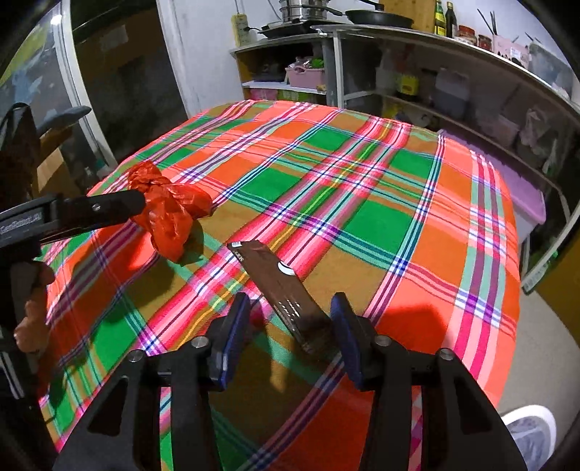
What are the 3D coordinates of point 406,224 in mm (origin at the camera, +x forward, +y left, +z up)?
(153, -90, 15)

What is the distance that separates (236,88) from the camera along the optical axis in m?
1.116

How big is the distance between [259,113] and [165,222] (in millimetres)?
300

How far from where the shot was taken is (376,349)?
71mm

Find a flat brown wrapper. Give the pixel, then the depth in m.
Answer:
(276, 279), 0.130 m

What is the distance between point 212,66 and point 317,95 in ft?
2.251

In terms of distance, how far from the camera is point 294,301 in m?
0.120

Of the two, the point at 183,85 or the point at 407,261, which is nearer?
the point at 407,261

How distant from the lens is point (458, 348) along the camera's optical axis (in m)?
0.090

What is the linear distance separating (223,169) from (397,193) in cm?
18.1

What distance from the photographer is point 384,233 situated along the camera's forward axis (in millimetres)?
151

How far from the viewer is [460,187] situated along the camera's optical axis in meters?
0.172

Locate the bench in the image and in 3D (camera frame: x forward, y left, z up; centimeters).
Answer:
(381,225), at (15.6, -6.9, 1.4)

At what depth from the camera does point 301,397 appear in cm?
9.2

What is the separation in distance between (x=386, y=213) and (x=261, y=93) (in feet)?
4.307

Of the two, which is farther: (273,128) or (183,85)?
(183,85)

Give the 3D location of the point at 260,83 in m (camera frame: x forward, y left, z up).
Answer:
(1.052, 0.164, 0.931)

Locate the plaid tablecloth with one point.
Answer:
[428,290]

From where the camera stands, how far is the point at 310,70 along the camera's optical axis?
717 mm

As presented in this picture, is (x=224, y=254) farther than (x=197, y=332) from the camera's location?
Yes
